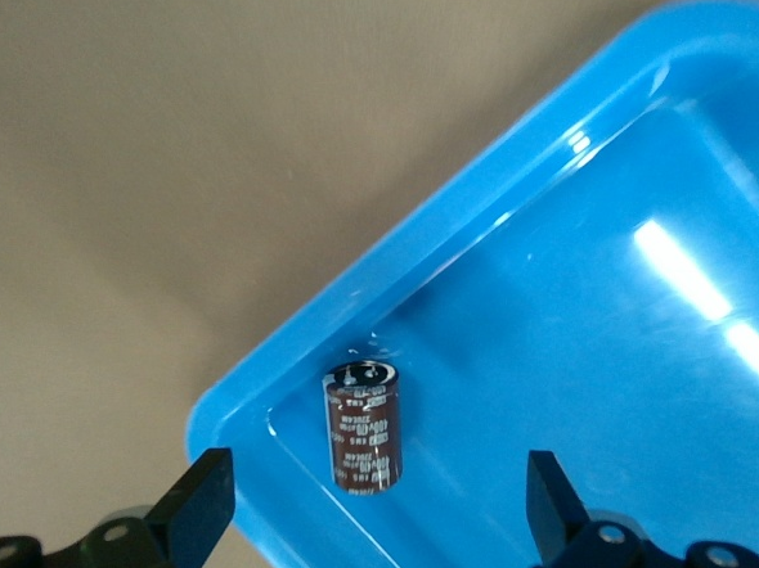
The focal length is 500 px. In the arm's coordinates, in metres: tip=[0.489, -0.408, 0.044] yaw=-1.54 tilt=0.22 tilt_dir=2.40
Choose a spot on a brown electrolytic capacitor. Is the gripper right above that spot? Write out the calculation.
Brown electrolytic capacitor: pixel (363, 426)
Where the gripper would land: (392, 444)
Offset right in the picture ≈ -0.009 m
Offset up in the picture ≈ 0.009 m
Picture right, in the arm's axes = (cos(yaw), sin(yaw)) = (cos(-1.54), sin(-1.54)) = (0.031, -1.000)
Picture up, in the arm's axes = (-sin(yaw), cos(yaw)) = (1.000, 0.031)
Move = offset right × picture right + offset up × picture up = -0.009 × (0.031, -1.000) + 0.009 × (1.000, 0.031) = (0.009, 0.009) m
Target = tip + move = (0.489, -0.408) + (0.009, 0.009) = (0.498, -0.399) m
Length of the move = √(0.009² + 0.009²) = 0.013 m
Lined up (within 0.02 m)? 0.013 < 0.02, so yes
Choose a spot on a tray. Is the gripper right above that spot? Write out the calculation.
Tray: pixel (614, 361)
Where the gripper would land: (392, 444)
Offset right in the picture ≈ 0.083 m
Offset up in the picture ≈ 0.025 m
Picture right, in the arm's axes = (cos(yaw), sin(yaw)) = (cos(-1.54), sin(-1.54)) = (0.031, -1.000)
Picture up, in the arm's axes = (-sin(yaw), cos(yaw)) = (1.000, 0.031)
Move = offset right × picture right + offset up × picture up = 0.083 × (0.031, -1.000) + 0.025 × (1.000, 0.031) = (0.028, -0.082) m
Target = tip + move = (0.489, -0.408) + (0.028, -0.082) = (0.517, -0.490) m
Length of the move = √(0.028² + (-0.082)²) = 0.087 m
Lined up (within 0.02 m)? 0.087 ≥ 0.02, so no
